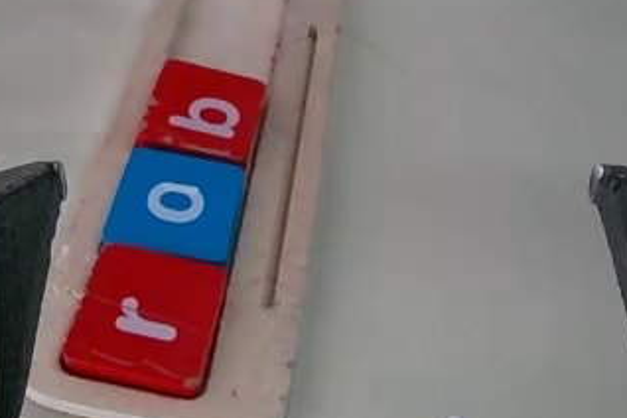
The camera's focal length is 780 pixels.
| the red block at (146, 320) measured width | 3.1 cm |
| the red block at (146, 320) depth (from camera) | 17.5 cm |
